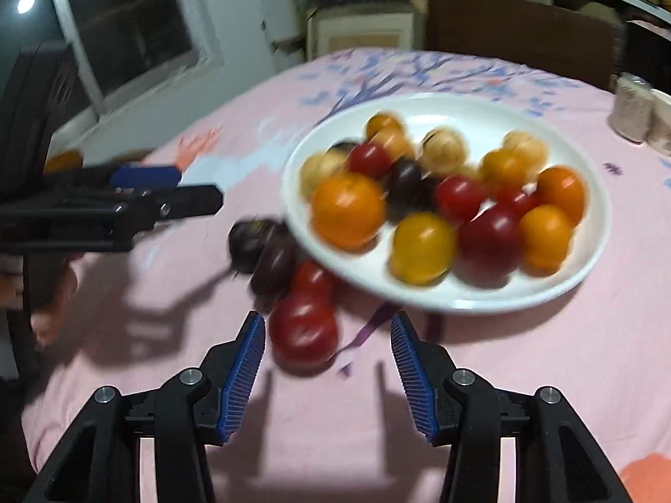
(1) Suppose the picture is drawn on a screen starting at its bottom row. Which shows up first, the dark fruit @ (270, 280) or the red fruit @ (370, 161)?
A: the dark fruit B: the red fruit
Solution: A
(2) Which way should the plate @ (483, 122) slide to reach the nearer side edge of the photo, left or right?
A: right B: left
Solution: A
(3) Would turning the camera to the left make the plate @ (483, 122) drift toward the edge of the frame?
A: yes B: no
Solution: A
